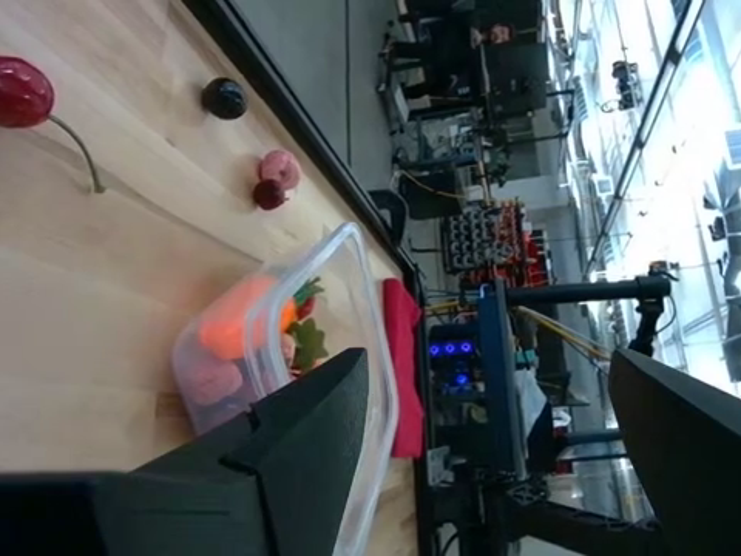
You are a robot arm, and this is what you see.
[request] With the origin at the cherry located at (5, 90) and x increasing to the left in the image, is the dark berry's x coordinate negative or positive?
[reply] negative
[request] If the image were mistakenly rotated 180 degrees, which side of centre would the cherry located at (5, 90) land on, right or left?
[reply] right
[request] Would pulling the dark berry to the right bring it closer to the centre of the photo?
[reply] yes
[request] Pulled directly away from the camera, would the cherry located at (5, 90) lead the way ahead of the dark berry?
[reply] no
